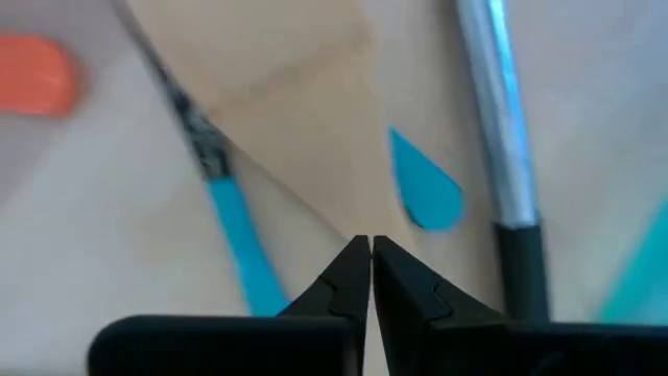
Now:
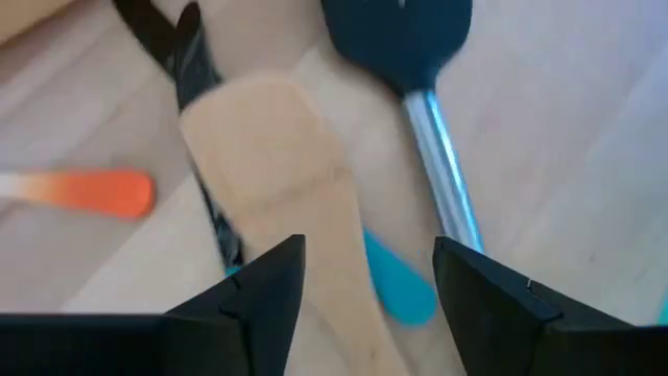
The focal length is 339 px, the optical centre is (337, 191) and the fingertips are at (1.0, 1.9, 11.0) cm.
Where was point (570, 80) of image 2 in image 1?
out of view
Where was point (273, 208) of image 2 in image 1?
[263, 94]
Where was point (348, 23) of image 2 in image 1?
out of view
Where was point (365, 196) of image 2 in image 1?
[384, 69]
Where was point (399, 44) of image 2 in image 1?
out of view
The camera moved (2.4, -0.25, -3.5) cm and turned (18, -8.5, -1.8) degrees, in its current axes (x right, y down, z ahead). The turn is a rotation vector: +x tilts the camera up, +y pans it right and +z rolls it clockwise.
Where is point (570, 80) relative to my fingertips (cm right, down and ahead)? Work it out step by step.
In image 1: out of view, so can't triangulate
Depth by eye ≈ 17.6 cm
Right of the camera ≈ 12.3 cm
Down from the camera ≈ -5.8 cm
From the fingertips = (right, down, depth) − fingertips = (12.3, -5.8, 17.6) − (1.0, 1.9, 11.0) = (11.3, -7.7, 6.6) cm
Is that point where the fingertips would close? no
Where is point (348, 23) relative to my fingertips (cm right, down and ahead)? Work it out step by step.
In image 1: out of view, so can't triangulate
Depth by eye ≈ 15.4 cm
Right of the camera = (x − centre x) × depth ÷ focal length = (348 − 337) × 15.4 ÷ 339 = 0.5 cm
Down from the camera = (y − centre y) × depth ÷ focal length = (23 − 191) × 15.4 ÷ 339 = -7.6 cm
From the fingertips = (right, down, depth) − fingertips = (0.5, -7.6, 15.4) − (1.0, 1.9, 11.0) = (-0.5, -9.5, 4.4) cm
Is that point where the fingertips would close? no
